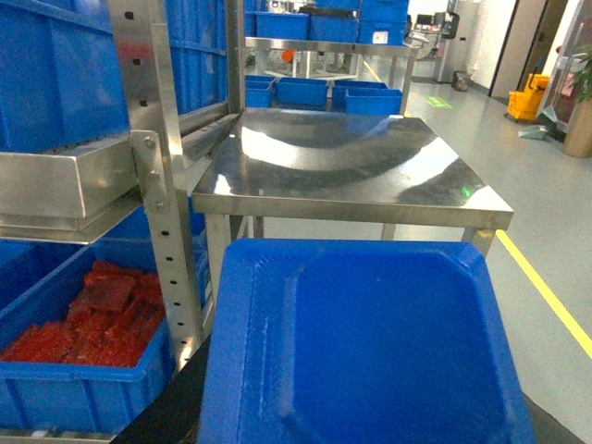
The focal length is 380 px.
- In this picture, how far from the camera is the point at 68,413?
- 68.2 cm
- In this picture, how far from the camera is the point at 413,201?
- 65.9 cm
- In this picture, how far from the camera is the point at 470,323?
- 6.3 cm
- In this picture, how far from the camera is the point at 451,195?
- 68.5 cm
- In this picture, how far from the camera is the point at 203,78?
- 97.1 cm
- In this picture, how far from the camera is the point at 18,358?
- 73.0 cm
